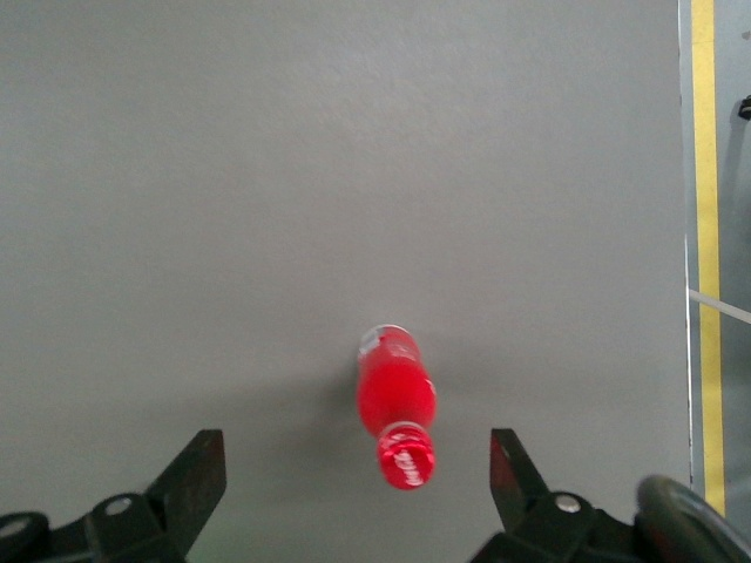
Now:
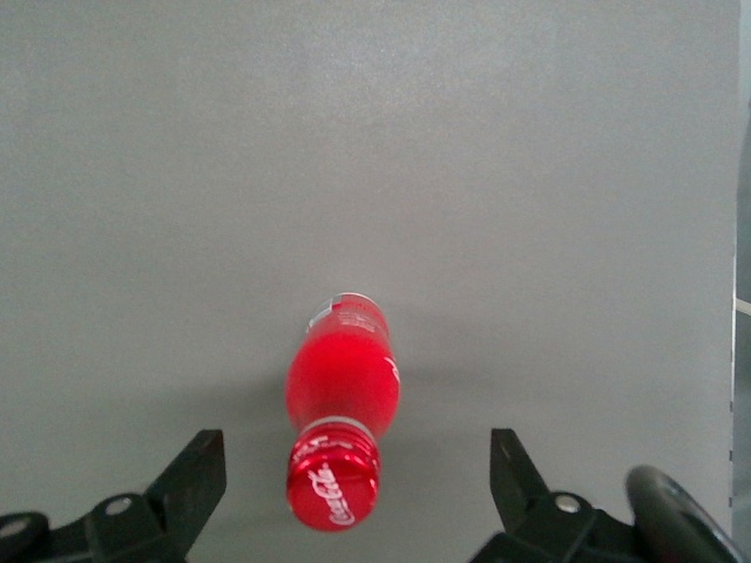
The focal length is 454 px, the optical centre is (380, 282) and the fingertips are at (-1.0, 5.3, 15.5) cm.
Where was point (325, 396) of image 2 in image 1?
[391, 408]
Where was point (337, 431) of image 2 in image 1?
[406, 430]
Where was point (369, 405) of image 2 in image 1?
[419, 412]
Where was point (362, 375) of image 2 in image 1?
[412, 393]
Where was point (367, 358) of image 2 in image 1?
[414, 380]
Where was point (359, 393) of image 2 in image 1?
[412, 405]
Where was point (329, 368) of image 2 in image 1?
[391, 389]
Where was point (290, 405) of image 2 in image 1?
[363, 413]
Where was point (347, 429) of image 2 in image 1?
[413, 429]
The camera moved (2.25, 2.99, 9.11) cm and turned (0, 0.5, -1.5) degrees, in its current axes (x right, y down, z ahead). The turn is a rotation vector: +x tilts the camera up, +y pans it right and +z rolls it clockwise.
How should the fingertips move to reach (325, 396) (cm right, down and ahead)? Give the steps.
Same point in image 1: (391, 408)
Lens distortion: small
Corrected for the turn = (391, 408) rotated by (0, -0.5, 1.5) degrees = (384, 408)
Disparity in x = 384 - 325 = 59 px
Pixels from centre = 384 - 380 = 4 px
Depth = (focal length · move right - pixels from centre · move ahead) / disparity = (454 · 2.25 - 4 · 9.11) / 59 = (1021.5 - 36.44) / 59 = 985.06 / 59 = 16.7 cm
Right of the camera = (x - centre x) · depth / focal length = (325 - 380) · 16.7 / 454 = -2.0 cm
Down from the camera = (y - centre y) · depth / focal length = (396 - 282) · 16.7 / 454 = 4.2 cm
From the fingertips = (right, down, depth) - fingertips = (-2.0, 4.2, 16.7) - (-1.0, 5.3, 15.5) = (-1.0, -1.1, 1.2) cm
Would closing now pinch that exact spot? maybe
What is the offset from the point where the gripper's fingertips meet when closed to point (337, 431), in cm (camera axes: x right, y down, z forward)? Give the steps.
Same point in image 1: (406, 430)
Lens distortion: small
Corrected for the turn = (406, 430) rotated by (0, -0.5, 1.5) degrees = (398, 431)
Disparity in x = 398 - 337 = 61 px
Pixels from centre = 398 - 380 = 18 px
Depth = (focal length · move right - pixels from centre · move ahead) / disparity = (454 · 2.25 - 18 · 9.11) / 61 = (1021.5 - 163.98) / 61 = 857.52 / 61 = 14.1 cm
Right of the camera = (x - centre x) · depth / focal length = (337 - 380) · 14.1 / 454 = -1.3 cm
Down from the camera = (y - centre y) · depth / focal length = (431 - 282) · 14.1 / 454 = 4.6 cm
From the fingertips = (right, down, depth) - fingertips = (-1.3, 4.6, 14.1) - (-1.0, 5.3, 15.5) = (-0.3, -0.7, -1.4) cm
Would closing now pinch that exact spot? yes
